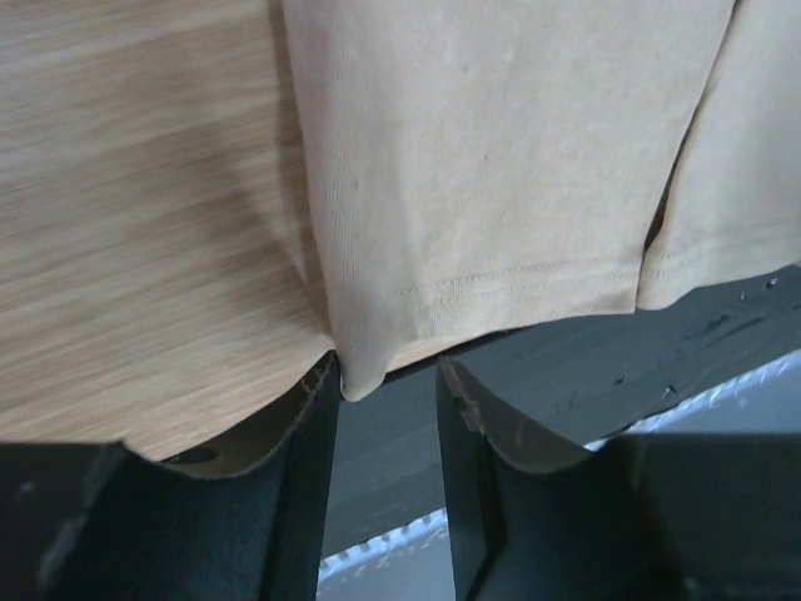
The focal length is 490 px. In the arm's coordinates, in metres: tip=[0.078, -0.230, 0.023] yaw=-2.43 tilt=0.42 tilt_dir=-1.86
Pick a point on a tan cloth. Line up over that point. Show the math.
Tan cloth: at (493, 143)
Spot straight below the gripper: (381, 346)
Error right in the image ≈ 0.033 m
Error up in the image ≈ 0.060 m
Image right, in the arm's axes = (cos(yaw), sin(yaw)) = (cos(-2.43), sin(-2.43)) = (-0.757, -0.653)
Image up, in the arm's axes = (-sin(yaw), cos(yaw)) = (0.653, -0.757)
Move = error right × image right + error up × image up = 0.033 × (-0.757, -0.653) + 0.060 × (0.653, -0.757) = (0.014, -0.067) m
Goal = tip + move = (0.078, -0.230) + (0.014, -0.067) = (0.092, -0.297) m
Distance to move = √(0.014² + (-0.067)²) = 0.068 m
Lined up to begin with (within 0.02 m)? 0.068 ≥ 0.02, so no
